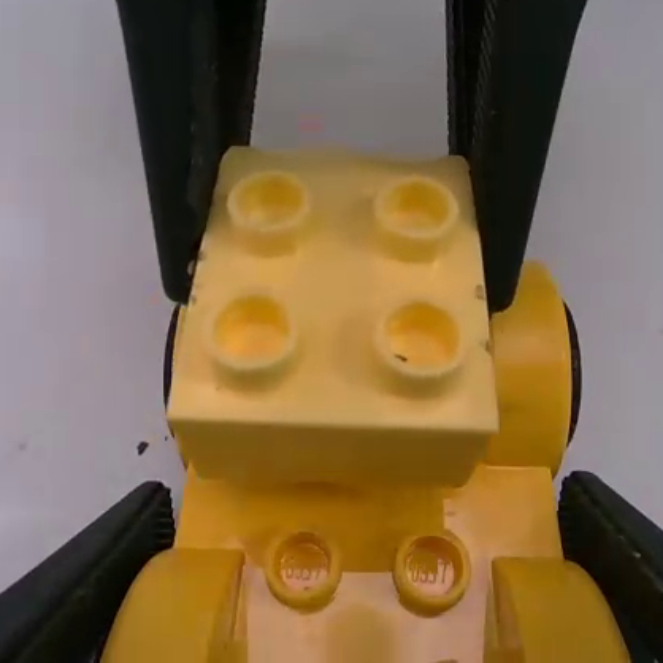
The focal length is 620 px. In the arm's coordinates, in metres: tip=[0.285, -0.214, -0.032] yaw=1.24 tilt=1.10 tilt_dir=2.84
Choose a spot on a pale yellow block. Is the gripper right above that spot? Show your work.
Pale yellow block: pixel (297, 389)
Where the gripper would land: (365, 512)
Gap right in the picture ≈ -0.005 m
Gap up in the picture ≈ 0.002 m
Picture right, in the arm's axes = (cos(yaw), sin(yaw)) = (cos(1.24), sin(1.24)) = (0.325, 0.946)
Picture up, in the arm's axes = (-sin(yaw), cos(yaw)) = (-0.946, 0.325)
Move = gap right × picture right + gap up × picture up = -0.005 × (0.325, 0.946) + 0.002 × (-0.946, 0.325) = (-0.004, -0.004) m
Target = tip + move = (0.285, -0.214) + (-0.004, -0.004) = (0.281, -0.218) m
Length of the move = √((-0.004)² + (-0.004)²) = 0.006 m
Lined up (within 0.02 m)? 0.006 < 0.02, so yes
